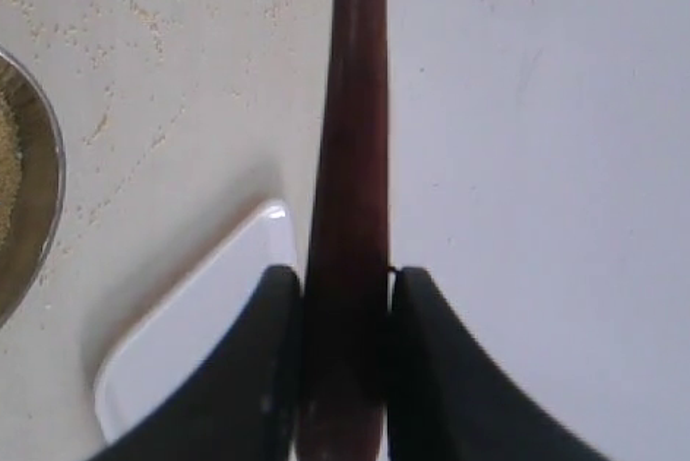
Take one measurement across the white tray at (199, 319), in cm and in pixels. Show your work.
Physical size ≈ 19.2 cm
Edge pixels: (97, 415), (291, 221)
Apparent size = √((291 − 97)² + (415 − 221)²) = 274 px
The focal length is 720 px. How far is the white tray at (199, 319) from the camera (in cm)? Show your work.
Depth = focal length × physical size / apparent size = 720 × 19.2 / 274 = 50.5 cm
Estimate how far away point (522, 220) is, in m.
0.57
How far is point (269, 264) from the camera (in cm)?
57.0
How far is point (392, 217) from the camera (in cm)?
63.7
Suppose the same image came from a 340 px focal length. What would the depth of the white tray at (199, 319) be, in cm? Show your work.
Depth = focal length × physical size / apparent size = 340 × 19.2 / 274 = 23.8 cm
